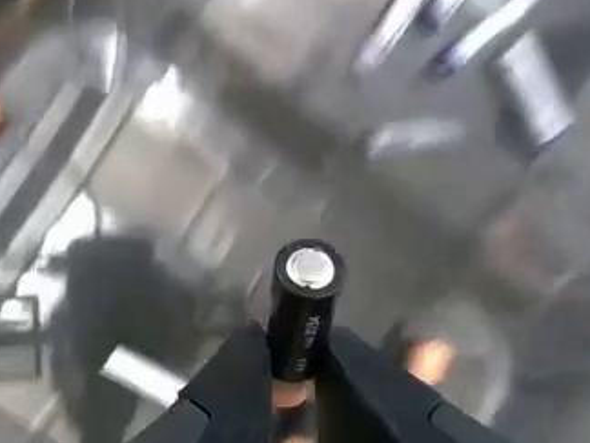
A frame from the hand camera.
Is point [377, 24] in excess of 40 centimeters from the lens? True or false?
false
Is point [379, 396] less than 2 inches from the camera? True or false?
false
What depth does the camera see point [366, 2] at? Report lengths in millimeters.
Maybe 238 millimeters.
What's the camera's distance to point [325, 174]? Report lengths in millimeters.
About 230 millimeters from the camera.
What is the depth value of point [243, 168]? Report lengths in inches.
8.7 inches, roughly.
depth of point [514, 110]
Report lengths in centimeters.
About 25.9 centimeters from the camera.
